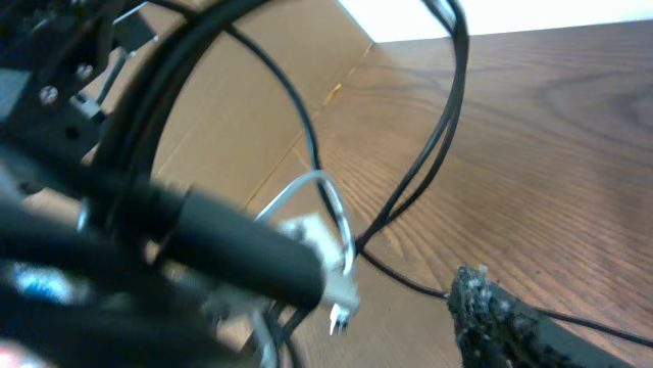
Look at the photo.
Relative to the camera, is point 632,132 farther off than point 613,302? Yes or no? yes
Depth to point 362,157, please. approximately 0.583m
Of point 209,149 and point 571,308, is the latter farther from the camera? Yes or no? no
